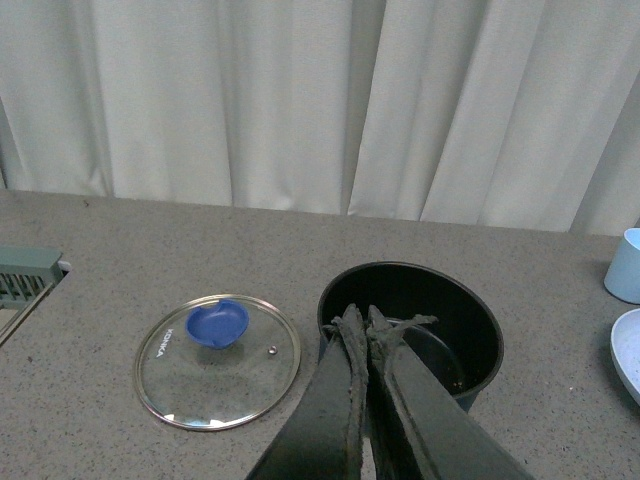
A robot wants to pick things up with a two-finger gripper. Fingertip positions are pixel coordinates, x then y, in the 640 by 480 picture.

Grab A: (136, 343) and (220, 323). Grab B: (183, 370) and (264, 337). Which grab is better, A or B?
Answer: B

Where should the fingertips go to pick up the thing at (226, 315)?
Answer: [[178, 349], [259, 336]]

